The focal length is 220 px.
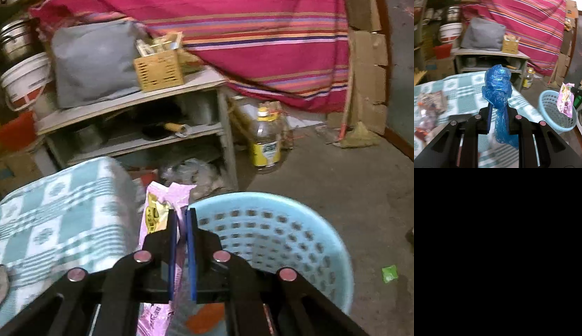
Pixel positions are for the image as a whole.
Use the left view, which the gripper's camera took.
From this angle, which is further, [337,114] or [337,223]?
[337,114]

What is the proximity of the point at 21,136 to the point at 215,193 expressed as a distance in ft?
3.124

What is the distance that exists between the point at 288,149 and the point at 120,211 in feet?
3.694

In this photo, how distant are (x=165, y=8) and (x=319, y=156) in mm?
1138

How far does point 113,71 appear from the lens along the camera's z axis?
0.690m

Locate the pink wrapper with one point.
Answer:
(157,212)

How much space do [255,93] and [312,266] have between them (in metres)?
1.051

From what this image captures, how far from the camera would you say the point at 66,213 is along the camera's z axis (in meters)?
0.346

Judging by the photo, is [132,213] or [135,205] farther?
[135,205]

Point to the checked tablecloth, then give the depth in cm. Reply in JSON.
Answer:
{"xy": [64, 208], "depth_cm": 35.4}

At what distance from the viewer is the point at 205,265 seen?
7.9 centimetres

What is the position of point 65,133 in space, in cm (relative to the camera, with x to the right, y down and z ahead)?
(-63.3, -15.3, 81.1)

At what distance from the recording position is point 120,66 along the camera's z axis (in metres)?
0.685

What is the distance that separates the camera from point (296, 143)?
4.260 feet

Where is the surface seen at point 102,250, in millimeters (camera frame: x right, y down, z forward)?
(-145, 120, 264)

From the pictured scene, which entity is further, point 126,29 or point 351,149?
point 351,149

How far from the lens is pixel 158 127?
2.563 ft

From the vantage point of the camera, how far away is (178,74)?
0.683 metres

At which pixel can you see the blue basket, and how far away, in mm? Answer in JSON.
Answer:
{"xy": [278, 229], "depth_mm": 296}

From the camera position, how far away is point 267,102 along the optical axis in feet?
3.906
